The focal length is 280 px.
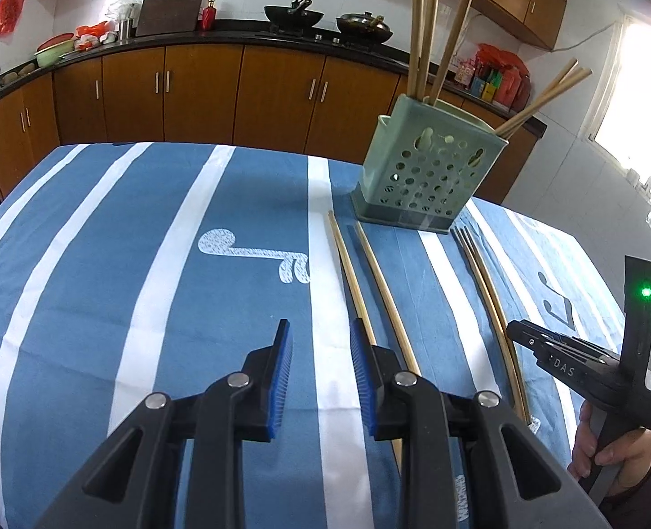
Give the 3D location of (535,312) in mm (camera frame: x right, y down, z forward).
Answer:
(271, 62, 278)

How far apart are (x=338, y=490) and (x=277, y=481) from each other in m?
0.04

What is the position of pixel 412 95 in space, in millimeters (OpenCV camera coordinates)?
(76, -146, 200)

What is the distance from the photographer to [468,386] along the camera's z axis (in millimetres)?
191

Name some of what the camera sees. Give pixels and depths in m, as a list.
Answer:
- striped tablecloth (98, 282): 0.170 m

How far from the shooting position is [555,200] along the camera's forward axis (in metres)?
1.33

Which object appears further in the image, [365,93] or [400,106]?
[365,93]

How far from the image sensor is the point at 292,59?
1007 mm

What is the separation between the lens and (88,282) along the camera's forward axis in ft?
0.54

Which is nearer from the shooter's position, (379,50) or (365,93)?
(365,93)

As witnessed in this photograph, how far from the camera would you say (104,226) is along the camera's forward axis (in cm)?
20.7

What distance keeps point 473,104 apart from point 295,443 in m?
1.74

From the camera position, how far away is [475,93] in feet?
4.96

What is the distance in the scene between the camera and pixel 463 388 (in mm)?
189

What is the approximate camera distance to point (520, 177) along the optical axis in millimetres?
1623

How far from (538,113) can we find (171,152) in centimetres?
228.0

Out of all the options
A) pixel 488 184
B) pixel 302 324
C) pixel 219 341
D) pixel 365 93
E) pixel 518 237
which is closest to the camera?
pixel 219 341

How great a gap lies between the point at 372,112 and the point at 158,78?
3.641ft
